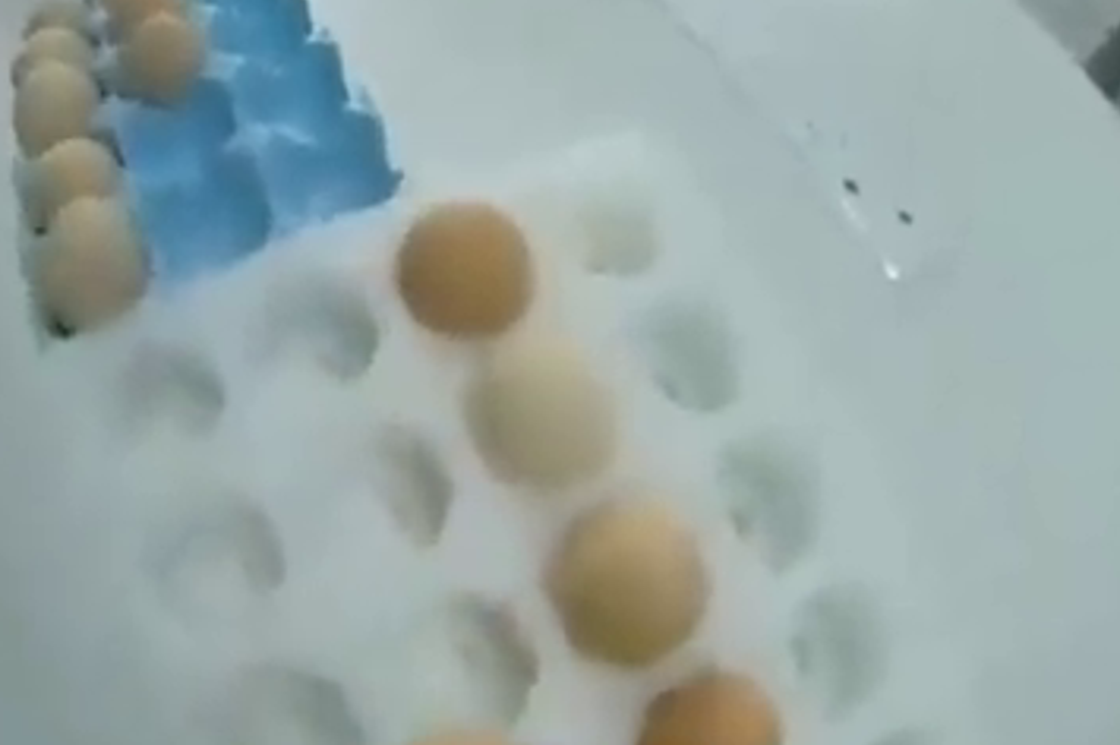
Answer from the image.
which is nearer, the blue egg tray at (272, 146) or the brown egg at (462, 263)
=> The brown egg.
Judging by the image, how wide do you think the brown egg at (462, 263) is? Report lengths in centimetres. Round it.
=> 4 cm.
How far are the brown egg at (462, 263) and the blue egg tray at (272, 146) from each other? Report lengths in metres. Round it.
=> 0.09 m.
